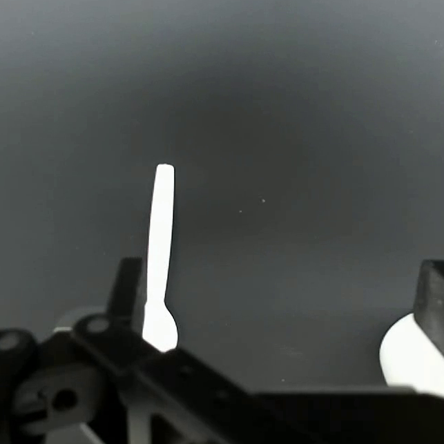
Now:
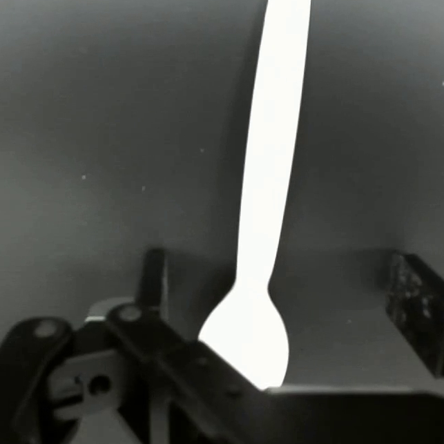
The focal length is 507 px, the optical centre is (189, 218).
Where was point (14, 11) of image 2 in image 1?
[48, 176]
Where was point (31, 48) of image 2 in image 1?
[54, 191]
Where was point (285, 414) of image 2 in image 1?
on the gripper
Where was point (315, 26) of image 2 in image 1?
[181, 184]
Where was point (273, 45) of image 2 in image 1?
[162, 192]
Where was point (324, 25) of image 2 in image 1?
[185, 183]
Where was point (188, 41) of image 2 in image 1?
[124, 189]
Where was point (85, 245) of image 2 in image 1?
[79, 278]
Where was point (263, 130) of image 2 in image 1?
[160, 228]
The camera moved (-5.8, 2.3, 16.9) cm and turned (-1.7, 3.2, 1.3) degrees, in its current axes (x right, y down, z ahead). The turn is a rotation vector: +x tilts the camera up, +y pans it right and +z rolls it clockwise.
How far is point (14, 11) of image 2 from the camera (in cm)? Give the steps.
In image 1: (48, 176)
Lens distortion: small
Corrected for the turn = (48, 176) rotated by (1.7, -3.2, -1.3) degrees = (15, 164)
Disparity in y = 164 − 11 = 153 px
Pixels from centre = 164 − 218 = -54 px
Depth = (focal length × move down − pixels from centre × move ahead) ÷ disparity = (507 × 2.3 − (-54) × 16.9) ÷ 153 = (1166.1 − (-912.6)) ÷ 153 = 2078.7 ÷ 153 = 13.6 cm
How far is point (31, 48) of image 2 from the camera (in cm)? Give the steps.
In image 1: (54, 191)
Lens distortion: small
Corrected for the turn = (54, 191) rotated by (1.7, -3.2, -1.3) degrees = (22, 179)
Disparity in y = 179 − 48 = 131 px
Pixels from centre = 179 − 218 = -39 px
Depth = (focal length × move down − pixels from centre × move ahead) ÷ disparity = (507 × 2.3 − (-39) × 16.9) ÷ 131 = (1166.1 − (-659.1)) ÷ 131 = 1825.2 ÷ 131 = 13.9 cm
